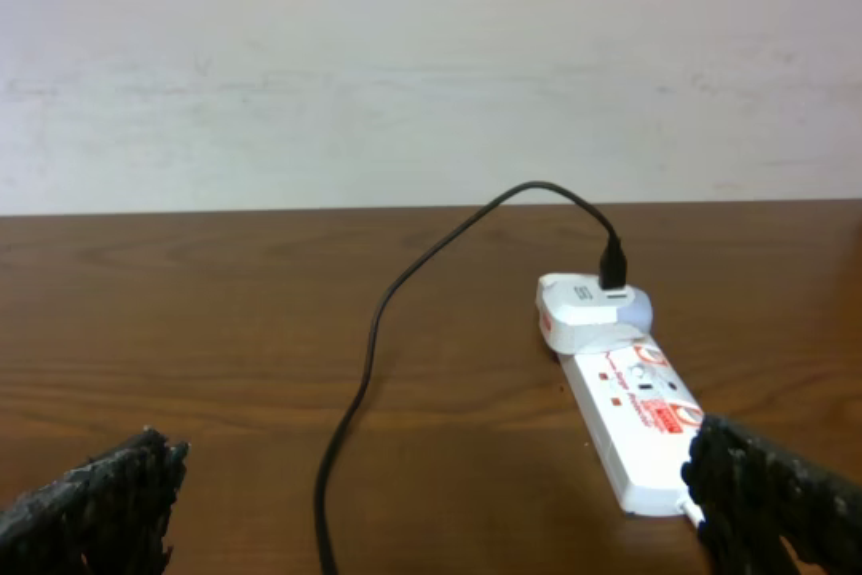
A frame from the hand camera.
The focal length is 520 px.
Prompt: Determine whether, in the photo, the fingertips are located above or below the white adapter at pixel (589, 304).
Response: below

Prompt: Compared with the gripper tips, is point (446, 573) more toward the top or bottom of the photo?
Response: bottom

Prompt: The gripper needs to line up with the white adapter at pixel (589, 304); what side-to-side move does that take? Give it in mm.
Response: right 111 millimeters

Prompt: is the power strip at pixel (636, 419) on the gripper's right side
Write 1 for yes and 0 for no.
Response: 1

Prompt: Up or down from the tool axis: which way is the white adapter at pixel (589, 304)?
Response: down

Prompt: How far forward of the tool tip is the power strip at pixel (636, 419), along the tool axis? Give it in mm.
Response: approximately 166 millimeters

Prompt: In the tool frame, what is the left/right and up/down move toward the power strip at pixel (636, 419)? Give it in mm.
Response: right 124 millimeters, then down 121 millimeters

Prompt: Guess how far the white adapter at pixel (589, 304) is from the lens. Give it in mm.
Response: approximately 338 millimeters

